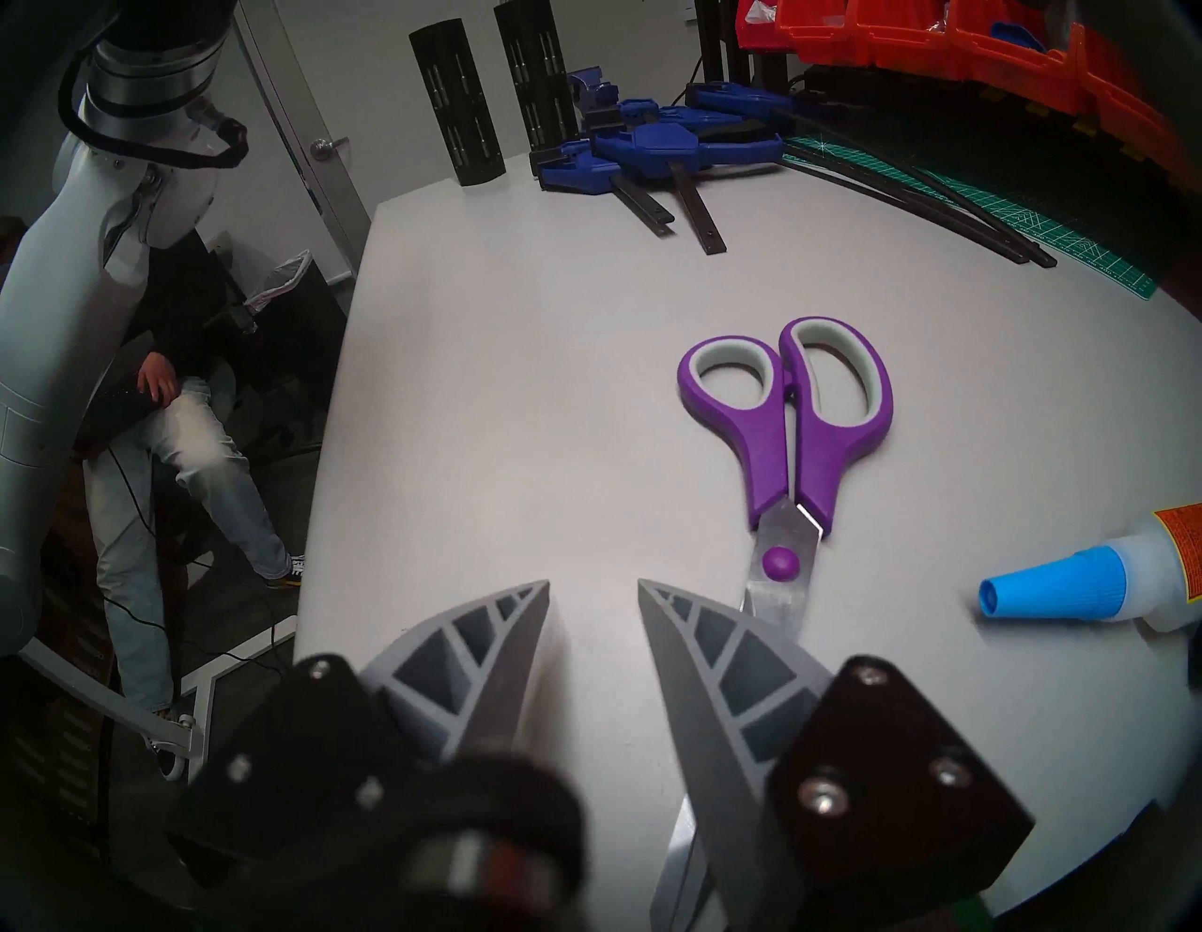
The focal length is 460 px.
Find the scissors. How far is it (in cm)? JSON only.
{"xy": [790, 532], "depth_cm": 12.5}
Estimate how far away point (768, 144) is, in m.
0.350
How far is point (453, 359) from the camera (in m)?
0.251
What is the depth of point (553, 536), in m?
0.152
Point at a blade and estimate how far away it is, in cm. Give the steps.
Location: (778, 603)
Edge pixels: (750, 559), (811, 573)
Size in pixels = sqrt((811 - 750)**2 + (573 - 559)**2) = 63 px
Actual size ~ 1.6 cm
Distance from the camera = focal length * actual size / size in pixels = 460 * 1.6 / 63 = 11.7 cm
